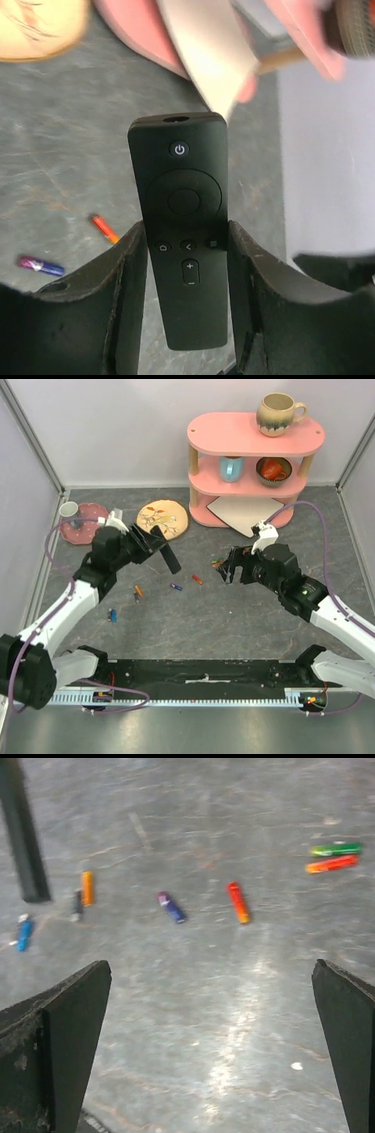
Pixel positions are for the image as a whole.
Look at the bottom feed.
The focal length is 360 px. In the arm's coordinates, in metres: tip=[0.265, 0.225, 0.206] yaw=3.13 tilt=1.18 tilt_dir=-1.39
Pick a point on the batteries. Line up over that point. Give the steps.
Batteries: pixel (238, 901)
Spot straight below the gripper: (304, 993)
Gap right in the picture ≈ -0.056 m
Gap up in the picture ≈ 0.089 m
Picture right, in the arm's axes = (cos(yaw), sin(yaw)) = (cos(3.13), sin(3.13)) = (-1.000, 0.012)
Picture up, in the arm's axes = (-sin(yaw), cos(yaw)) = (-0.012, -1.000)
Move = gap right × picture right + gap up × picture up = -0.056 × (-1.000, 0.012) + 0.089 × (-0.012, -1.000) = (0.055, -0.090) m
New position = tip + move = (0.265, 0.225) + (0.055, -0.090) = (0.320, 0.135) m
Distance to move = √(0.055² + (-0.090)²) = 0.105 m
Lined up before the move (within 0.02 m)? 0.105 ≥ 0.02, so no
